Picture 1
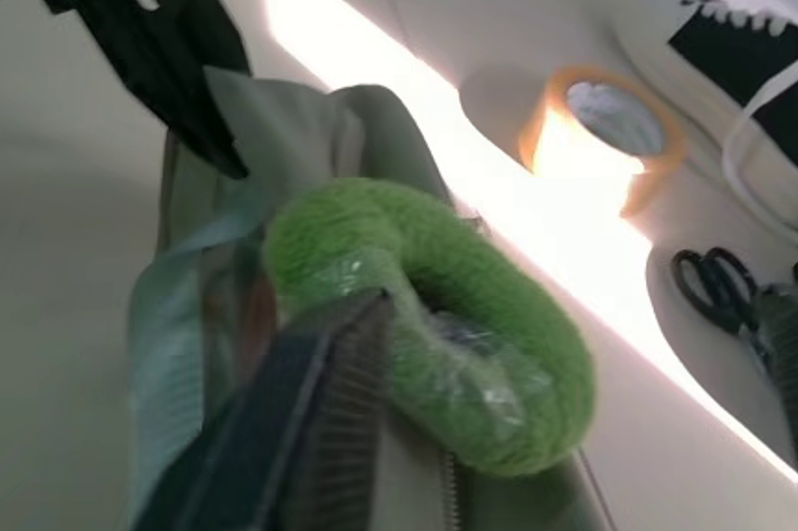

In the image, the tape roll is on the right.
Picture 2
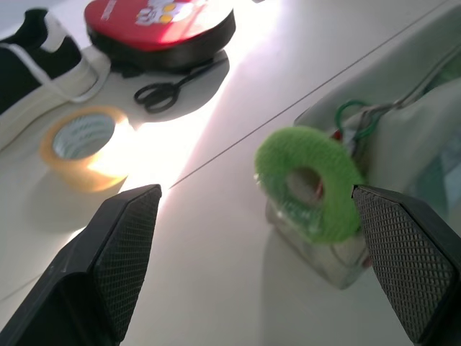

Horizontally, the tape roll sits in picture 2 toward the left.
